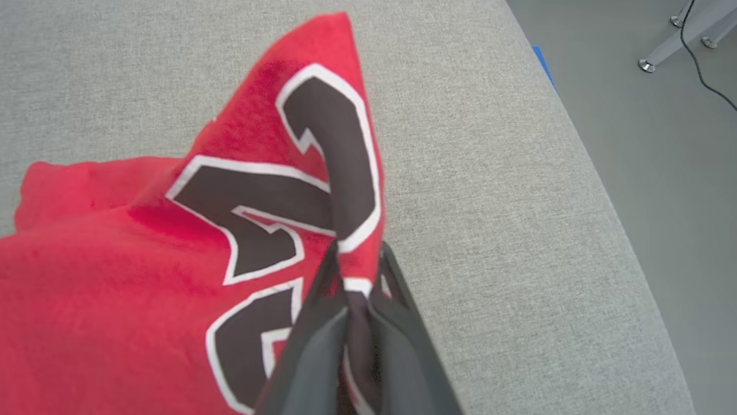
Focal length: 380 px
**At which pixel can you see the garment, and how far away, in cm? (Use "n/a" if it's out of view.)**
[105, 309], 15.6 centimetres

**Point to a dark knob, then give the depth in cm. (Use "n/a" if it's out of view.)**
n/a

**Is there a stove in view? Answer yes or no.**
no

